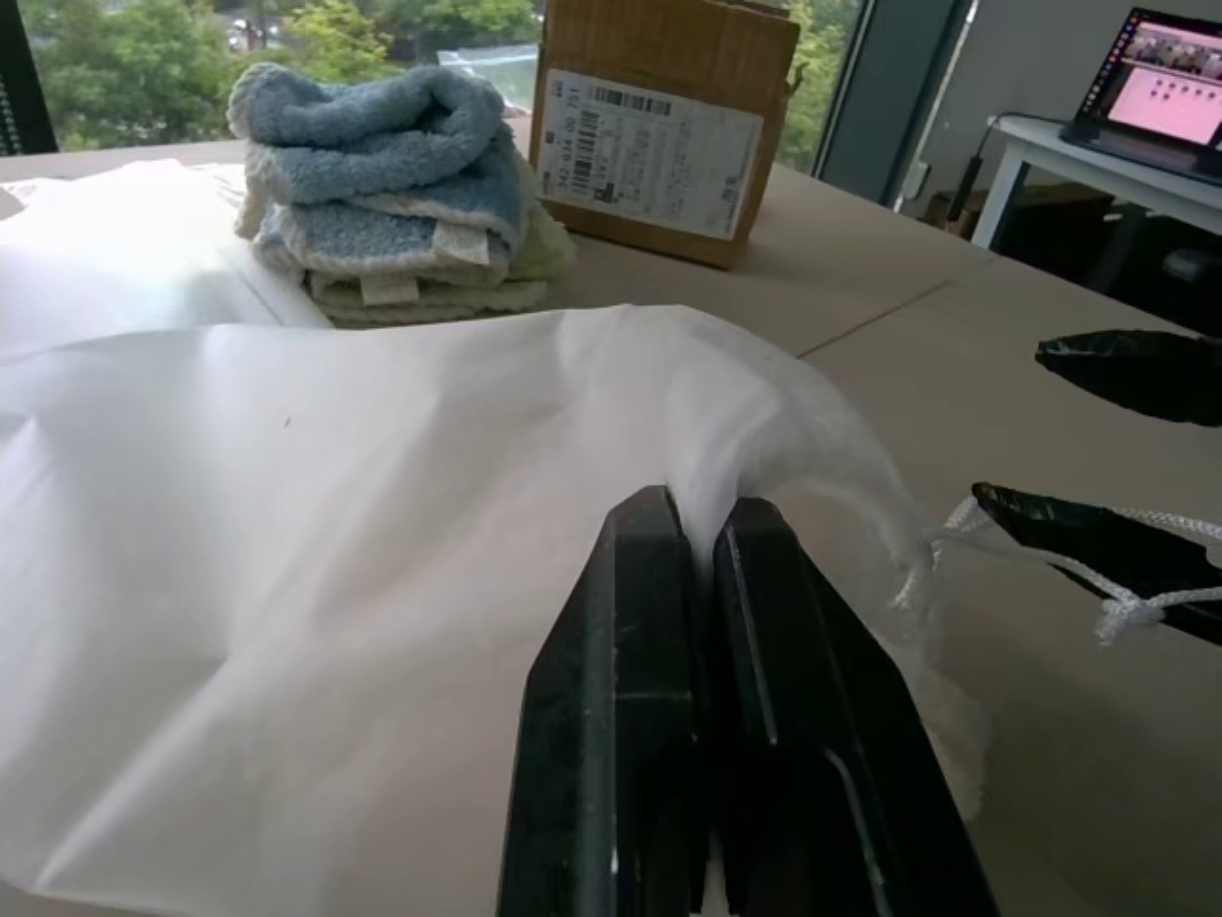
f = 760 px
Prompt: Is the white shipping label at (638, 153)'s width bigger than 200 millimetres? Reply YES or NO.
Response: NO

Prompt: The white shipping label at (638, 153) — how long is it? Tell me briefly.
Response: Roughly 121 millimetres at its longest.

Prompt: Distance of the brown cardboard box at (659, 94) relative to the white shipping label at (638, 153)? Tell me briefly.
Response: 33 millimetres

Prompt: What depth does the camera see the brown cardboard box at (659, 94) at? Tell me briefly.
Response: About 409 millimetres.

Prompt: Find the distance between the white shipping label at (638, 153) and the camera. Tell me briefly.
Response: The camera is 429 millimetres from the white shipping label at (638, 153).

